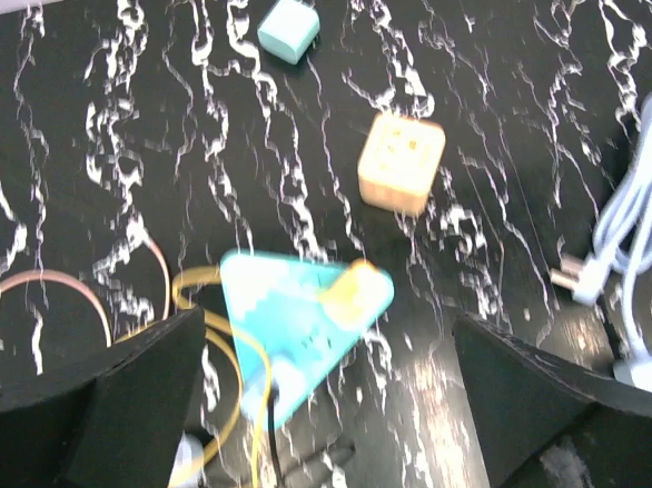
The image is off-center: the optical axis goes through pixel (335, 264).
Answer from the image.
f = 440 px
Assuming camera axes x right, y down, z forward, what's the position vector of the yellow plug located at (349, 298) with respect to the gripper fingertips, in inches?
Answer: (0.5, 0.1, 5.5)
Locate the pale teal two-prong adapter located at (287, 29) relative to the gripper fingertips. Express the answer as x, y, z in inches on the camera axes x right, y down, z forward.
Answer: (-1.6, -9.2, 9.5)
